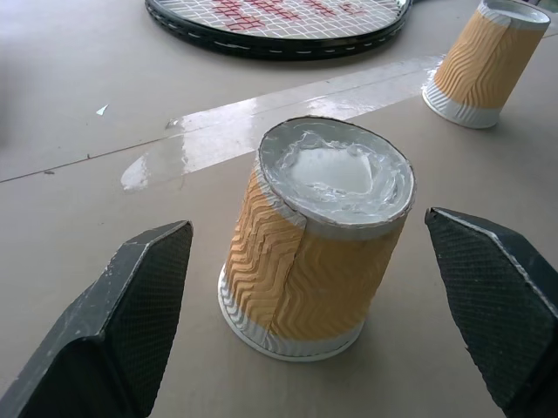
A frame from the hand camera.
From where the picture was taken, pixel (49,273) is about 14.3 centimetres away.
Of pixel (538,275) and pixel (367,237), the one sitting further away is pixel (367,237).
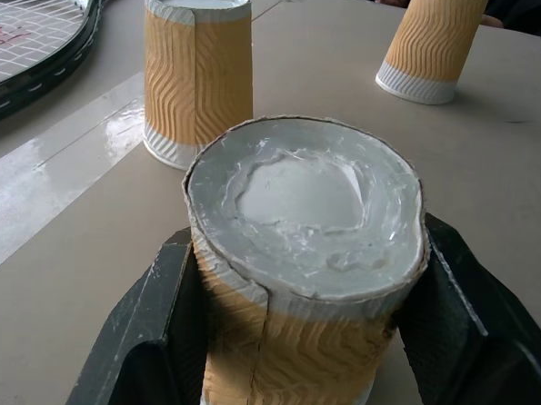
From where the picture was taken, pixel (259,185) is about 8.3 centimetres away.
Of pixel (200,311) and pixel (16,103), the one sitting further away is pixel (16,103).
